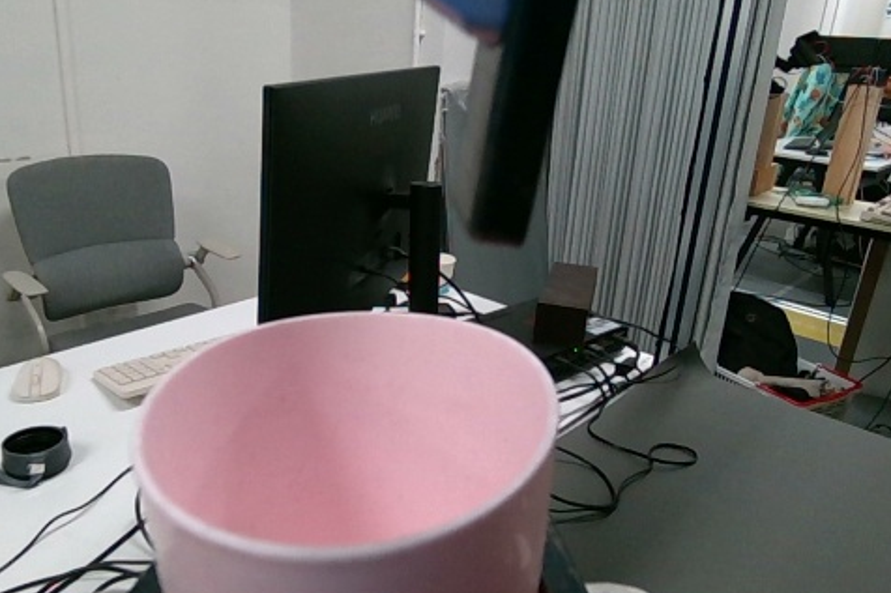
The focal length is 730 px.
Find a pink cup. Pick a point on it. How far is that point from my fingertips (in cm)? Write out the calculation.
Where the fingertips would meet: at (372, 573), depth ≈ 16.4 cm
Pink cup: at (343, 468), depth ≈ 15.3 cm
Ahead = object depth - fingertip depth = 15.3 - 16.4 = -1.1 cm
Right of the fingertips ≈ -0.5 cm
Down from the fingertips ≈ -2.7 cm
Distance = sqrt(ahead^2 + right^2 + down^2) = sqrt((-1.1)^2 + (-0.5)^2 + (-2.7)^2) = 3.0 cm
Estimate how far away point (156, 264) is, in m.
2.13
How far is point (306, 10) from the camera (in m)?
2.51
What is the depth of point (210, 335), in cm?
126.2
